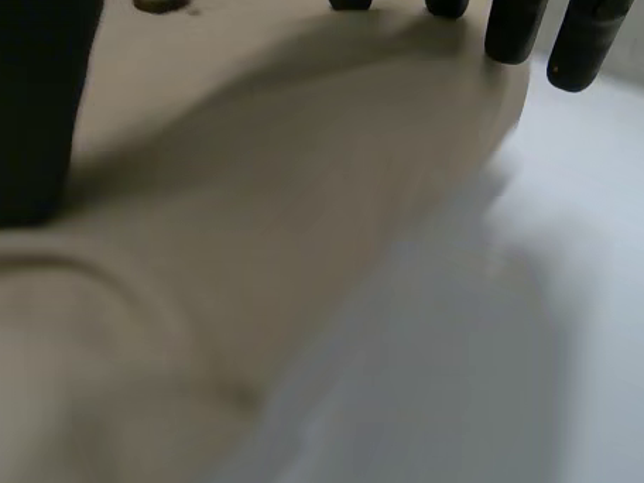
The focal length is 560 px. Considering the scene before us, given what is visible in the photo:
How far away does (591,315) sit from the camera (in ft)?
0.944

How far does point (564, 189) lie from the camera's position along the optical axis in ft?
1.220

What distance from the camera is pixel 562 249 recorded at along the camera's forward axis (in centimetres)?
32.5

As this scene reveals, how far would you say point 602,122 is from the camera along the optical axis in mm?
463

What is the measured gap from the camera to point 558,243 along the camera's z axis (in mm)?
329

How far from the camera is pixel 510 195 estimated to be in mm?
359

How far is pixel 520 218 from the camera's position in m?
0.341

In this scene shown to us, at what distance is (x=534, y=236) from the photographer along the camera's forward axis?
32.9 centimetres
